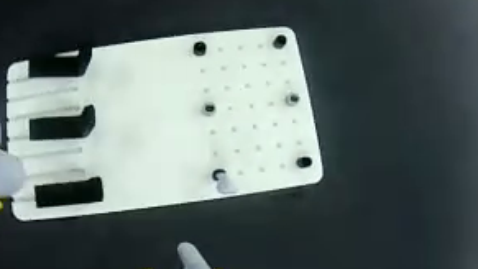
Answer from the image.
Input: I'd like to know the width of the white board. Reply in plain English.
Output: Somewhere near 15.8 cm.
